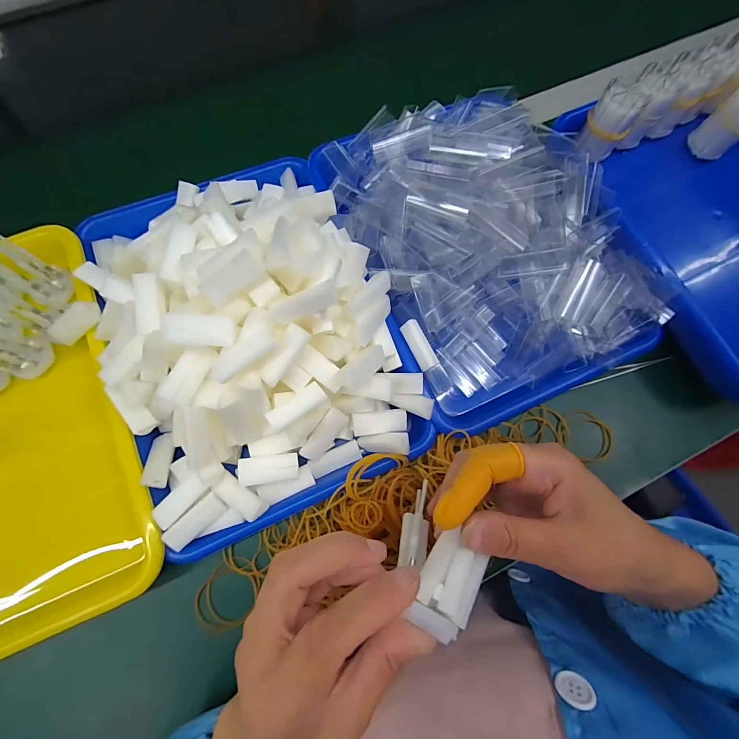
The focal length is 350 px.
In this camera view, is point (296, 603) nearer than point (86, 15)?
Yes

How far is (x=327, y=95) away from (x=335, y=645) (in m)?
2.141

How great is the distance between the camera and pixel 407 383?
299 millimetres

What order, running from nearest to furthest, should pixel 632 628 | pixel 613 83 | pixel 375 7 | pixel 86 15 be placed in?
pixel 632 628 < pixel 613 83 < pixel 86 15 < pixel 375 7

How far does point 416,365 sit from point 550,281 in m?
0.139

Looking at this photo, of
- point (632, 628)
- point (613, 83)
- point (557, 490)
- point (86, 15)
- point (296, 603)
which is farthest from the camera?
point (86, 15)

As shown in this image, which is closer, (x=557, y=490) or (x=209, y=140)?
(x=557, y=490)

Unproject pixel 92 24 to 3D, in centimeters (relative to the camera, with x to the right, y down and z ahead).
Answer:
(-92.3, -114.9, 117.6)

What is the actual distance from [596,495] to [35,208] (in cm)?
177.6

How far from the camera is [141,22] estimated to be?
130.0cm

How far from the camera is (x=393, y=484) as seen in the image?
0.291 m

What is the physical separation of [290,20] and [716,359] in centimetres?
201.0

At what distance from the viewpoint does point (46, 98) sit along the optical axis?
115.4cm

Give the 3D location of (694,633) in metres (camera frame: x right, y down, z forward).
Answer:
(0.187, 0.152, 0.204)

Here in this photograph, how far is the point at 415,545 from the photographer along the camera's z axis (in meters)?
0.201

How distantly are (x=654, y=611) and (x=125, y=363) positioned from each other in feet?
1.285

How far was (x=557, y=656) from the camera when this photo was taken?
8.79 inches

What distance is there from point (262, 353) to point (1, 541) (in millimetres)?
362

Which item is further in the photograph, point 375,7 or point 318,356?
point 375,7

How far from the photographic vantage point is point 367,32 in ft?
5.116

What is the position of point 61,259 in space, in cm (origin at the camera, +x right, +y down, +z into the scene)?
(-28.3, -10.1, 32.4)

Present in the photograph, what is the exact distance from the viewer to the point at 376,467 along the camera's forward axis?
29.3 centimetres

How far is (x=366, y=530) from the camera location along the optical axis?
10.69 inches
